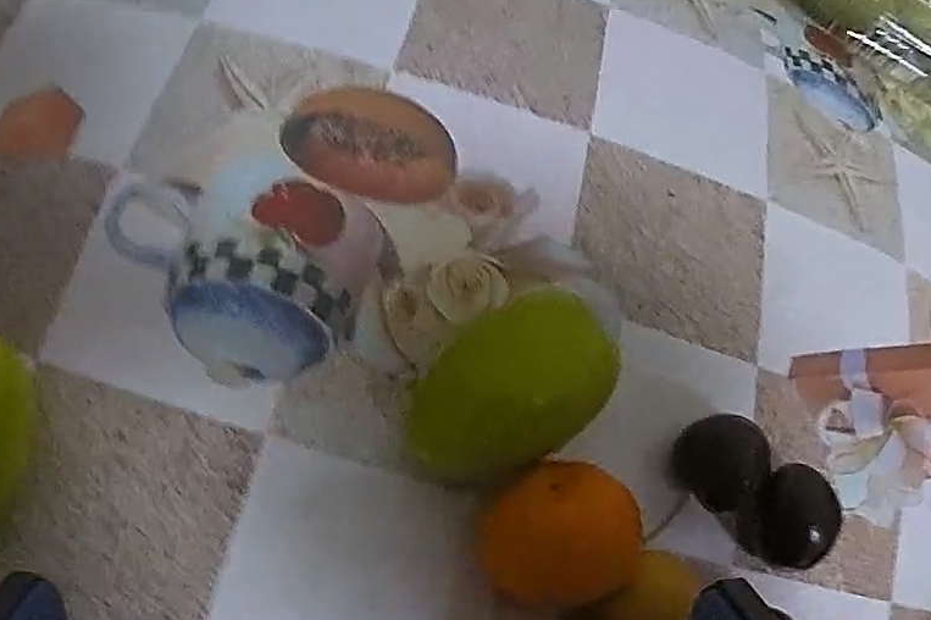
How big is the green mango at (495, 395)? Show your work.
Physical size ≈ 5.5 cm
Edges: (405, 445), (610, 332)
Size in pixels = √((610 - 405)² + (445 - 332)²) = 234 px
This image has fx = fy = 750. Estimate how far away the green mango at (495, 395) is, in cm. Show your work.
Depth = focal length · physical size / size in pixels = 750 · 5.5 / 234 = 17.6 cm
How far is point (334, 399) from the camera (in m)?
0.193
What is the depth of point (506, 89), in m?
0.229
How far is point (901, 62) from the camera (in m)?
0.257
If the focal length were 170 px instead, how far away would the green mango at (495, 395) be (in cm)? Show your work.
Depth = focal length · physical size / size in pixels = 170 · 5.5 / 234 = 4.0 cm
